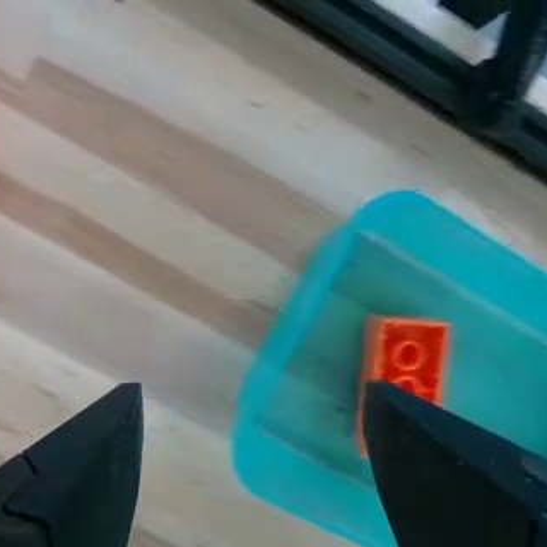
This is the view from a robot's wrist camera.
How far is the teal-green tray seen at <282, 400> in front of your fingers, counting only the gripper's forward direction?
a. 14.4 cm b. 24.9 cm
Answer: a.
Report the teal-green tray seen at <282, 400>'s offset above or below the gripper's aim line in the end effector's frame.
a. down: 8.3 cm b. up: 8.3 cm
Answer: a.
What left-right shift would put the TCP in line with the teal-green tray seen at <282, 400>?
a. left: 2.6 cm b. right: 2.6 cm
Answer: b.
